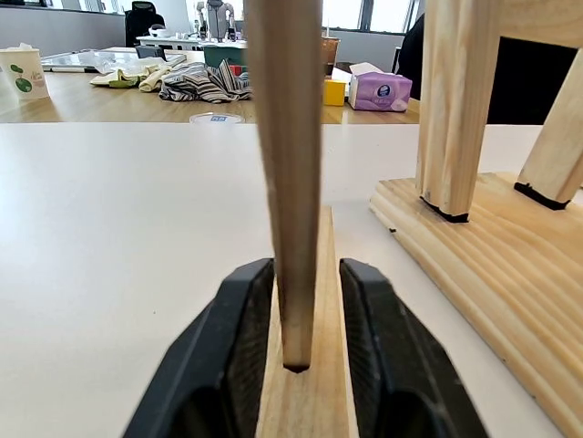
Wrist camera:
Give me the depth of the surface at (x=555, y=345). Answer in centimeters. 11.1
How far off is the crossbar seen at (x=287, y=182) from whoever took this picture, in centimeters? 5.9
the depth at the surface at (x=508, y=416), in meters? 0.109
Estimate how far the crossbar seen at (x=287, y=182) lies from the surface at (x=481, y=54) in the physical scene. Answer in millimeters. 141
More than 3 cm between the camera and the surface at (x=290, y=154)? yes
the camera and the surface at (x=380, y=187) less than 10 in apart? yes
